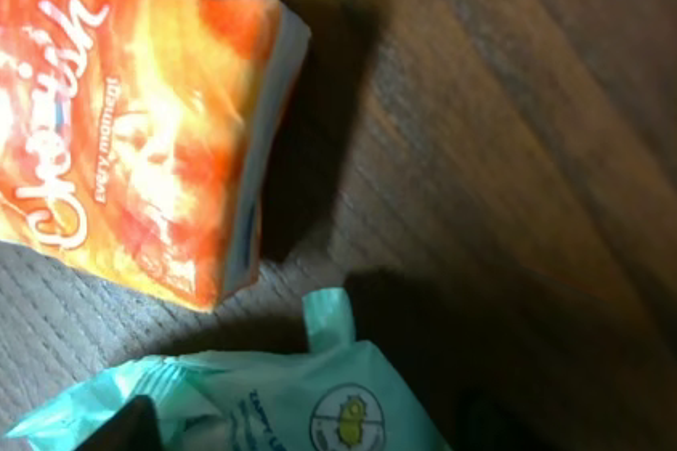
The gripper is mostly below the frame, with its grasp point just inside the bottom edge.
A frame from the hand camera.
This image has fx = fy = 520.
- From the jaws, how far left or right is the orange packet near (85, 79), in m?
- Left: 0.033 m
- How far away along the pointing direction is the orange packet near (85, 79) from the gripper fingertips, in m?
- Roughly 0.012 m
